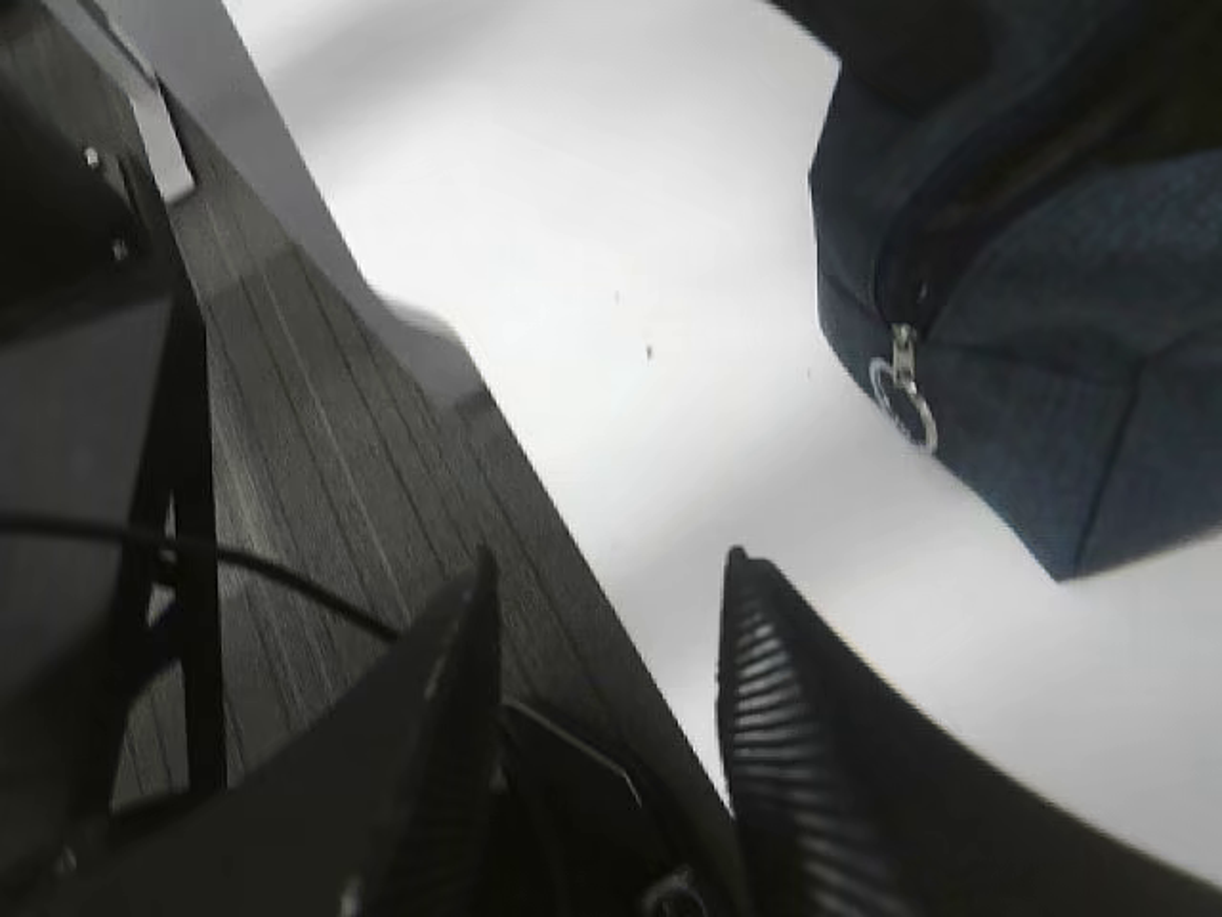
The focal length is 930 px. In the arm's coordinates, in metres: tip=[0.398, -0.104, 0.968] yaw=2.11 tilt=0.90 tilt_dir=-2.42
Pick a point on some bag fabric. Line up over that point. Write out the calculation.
Bag fabric: pixel (1020, 230)
Where the gripper would land: (739, 777)
Gap right in the image ~ 0.080 m
Gap up in the image ~ 0.098 m
Image right, in the arm's axes = (cos(yaw), sin(yaw)) = (cos(2.11), sin(2.11)) = (-0.513, 0.858)
Image up, in the arm's axes = (-sin(yaw), cos(yaw)) = (-0.858, -0.513)
Move = gap right * image right + gap up * image up = 0.080 * (-0.513, 0.858) + 0.098 * (-0.858, -0.513) = (-0.125, 0.018) m
Target = tip + move = (0.398, -0.104) + (-0.125, 0.018) = (0.273, -0.086) m
Distance to move = sqrt((-0.125)**2 + 0.018**2) = 0.126 m
Lined up before moving (within 0.02 m)? 0.126 >= 0.02, so no
